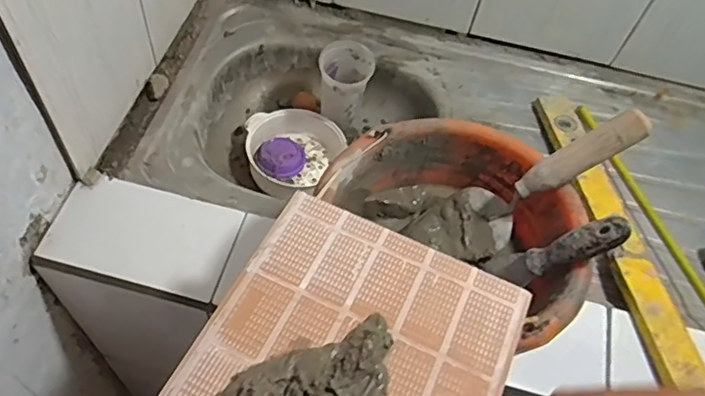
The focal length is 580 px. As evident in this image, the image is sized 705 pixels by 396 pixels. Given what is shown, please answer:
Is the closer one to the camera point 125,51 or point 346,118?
point 125,51

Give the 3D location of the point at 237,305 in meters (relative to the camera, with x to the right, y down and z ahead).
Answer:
(-0.102, 0.096, 0.510)

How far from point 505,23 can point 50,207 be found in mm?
806

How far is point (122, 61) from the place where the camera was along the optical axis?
2.800ft

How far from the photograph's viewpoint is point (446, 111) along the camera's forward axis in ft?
3.300

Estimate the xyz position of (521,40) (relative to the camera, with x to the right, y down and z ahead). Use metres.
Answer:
(0.298, -0.278, 1.078)

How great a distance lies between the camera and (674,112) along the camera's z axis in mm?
1051

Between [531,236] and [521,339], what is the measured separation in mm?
185

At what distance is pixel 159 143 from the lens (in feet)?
3.009

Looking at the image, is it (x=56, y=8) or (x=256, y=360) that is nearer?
(x=256, y=360)

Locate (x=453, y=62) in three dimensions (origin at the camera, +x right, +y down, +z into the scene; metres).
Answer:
(0.179, -0.241, 1.074)

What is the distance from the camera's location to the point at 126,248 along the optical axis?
0.771 m

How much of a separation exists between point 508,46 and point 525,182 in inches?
20.28

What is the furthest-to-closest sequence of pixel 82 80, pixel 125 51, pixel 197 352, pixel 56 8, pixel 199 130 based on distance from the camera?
pixel 199 130, pixel 125 51, pixel 82 80, pixel 56 8, pixel 197 352

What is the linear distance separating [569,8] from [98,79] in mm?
761

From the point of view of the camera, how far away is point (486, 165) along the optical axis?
27.87 inches

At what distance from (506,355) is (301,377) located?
0.606 feet

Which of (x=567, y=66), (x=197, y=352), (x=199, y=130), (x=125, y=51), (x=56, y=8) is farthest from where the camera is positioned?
(x=567, y=66)

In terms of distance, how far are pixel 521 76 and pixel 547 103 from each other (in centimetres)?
8.5

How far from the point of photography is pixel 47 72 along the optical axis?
0.679 metres

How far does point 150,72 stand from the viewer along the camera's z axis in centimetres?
95.6

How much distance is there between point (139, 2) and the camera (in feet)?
2.824

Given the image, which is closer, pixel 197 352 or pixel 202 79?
pixel 197 352
